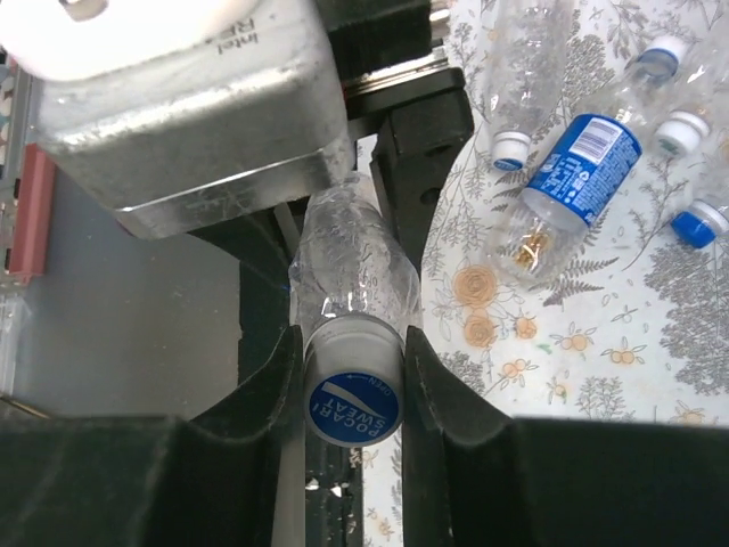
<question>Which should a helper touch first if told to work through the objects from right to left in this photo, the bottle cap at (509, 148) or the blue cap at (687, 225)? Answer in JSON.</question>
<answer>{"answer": "the blue cap"}</answer>
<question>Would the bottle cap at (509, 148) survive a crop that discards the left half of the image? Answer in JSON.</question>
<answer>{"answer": "yes"}</answer>
